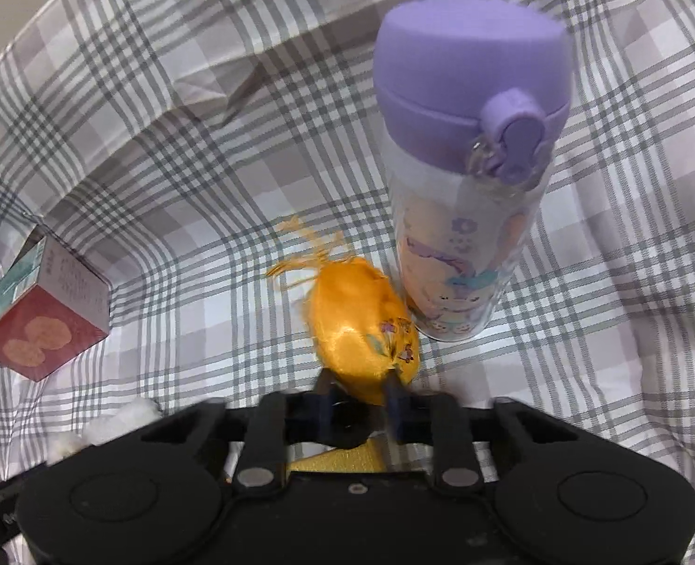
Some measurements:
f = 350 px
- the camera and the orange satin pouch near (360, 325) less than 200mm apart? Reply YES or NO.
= YES
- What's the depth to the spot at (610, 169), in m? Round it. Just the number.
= 0.16
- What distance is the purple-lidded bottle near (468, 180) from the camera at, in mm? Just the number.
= 91
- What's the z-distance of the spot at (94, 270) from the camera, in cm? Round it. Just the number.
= 28
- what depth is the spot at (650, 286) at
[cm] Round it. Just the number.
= 15
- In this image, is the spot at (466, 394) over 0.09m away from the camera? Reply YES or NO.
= YES
